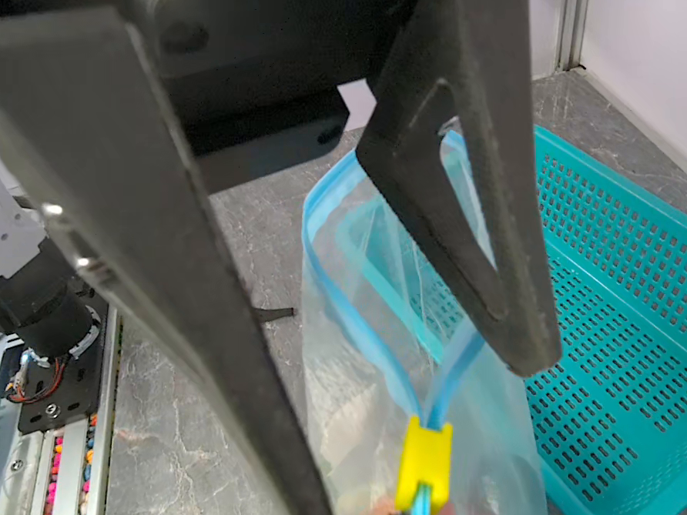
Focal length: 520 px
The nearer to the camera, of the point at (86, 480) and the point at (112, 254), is the point at (112, 254).
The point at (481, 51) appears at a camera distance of 0.098 metres.
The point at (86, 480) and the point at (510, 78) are 0.538 metres apart.
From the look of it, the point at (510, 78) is 0.100 metres from the camera.
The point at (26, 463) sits 0.528 metres from the camera.
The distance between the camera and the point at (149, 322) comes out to 0.102 metres.
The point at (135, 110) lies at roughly 0.076 metres from the camera.
